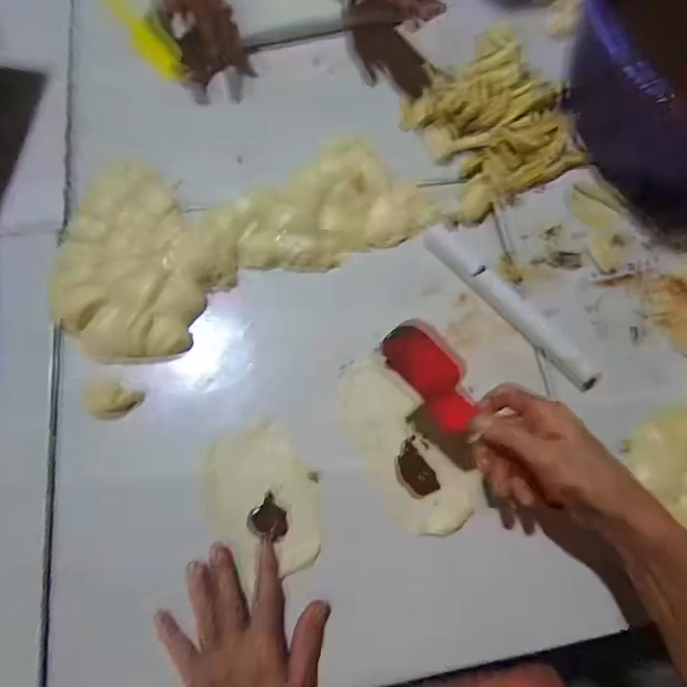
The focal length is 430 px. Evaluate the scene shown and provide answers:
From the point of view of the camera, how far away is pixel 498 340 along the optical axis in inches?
18.58

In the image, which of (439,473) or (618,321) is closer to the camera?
(439,473)

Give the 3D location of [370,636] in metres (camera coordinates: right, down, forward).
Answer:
(0.024, 0.262, 0.384)

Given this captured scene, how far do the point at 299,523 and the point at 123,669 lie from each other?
10.73 inches

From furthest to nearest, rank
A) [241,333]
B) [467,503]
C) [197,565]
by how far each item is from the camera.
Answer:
[241,333], [467,503], [197,565]

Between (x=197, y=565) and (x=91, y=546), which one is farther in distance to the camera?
(x=91, y=546)

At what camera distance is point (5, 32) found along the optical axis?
22.75 inches

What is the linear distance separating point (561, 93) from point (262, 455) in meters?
0.557

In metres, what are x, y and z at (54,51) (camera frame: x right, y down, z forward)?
(-0.431, -0.436, 0.640)

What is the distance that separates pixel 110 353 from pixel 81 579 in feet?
0.749

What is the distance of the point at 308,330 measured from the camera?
458 mm

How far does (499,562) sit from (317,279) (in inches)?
13.30

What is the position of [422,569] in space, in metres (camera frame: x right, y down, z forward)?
(0.076, 0.218, 0.414)

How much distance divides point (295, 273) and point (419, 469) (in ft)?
0.802

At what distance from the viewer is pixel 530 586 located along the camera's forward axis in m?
0.397

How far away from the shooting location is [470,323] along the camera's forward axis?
1.563 ft

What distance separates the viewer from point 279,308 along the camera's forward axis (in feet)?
1.529

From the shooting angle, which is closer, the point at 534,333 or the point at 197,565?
the point at 197,565

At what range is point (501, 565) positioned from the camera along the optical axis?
40.9 centimetres

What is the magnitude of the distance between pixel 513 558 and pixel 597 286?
1.026ft

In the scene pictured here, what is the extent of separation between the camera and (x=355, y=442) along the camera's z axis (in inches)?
17.08

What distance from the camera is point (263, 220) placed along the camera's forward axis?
19.04 inches

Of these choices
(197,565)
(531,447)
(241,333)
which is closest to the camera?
(531,447)
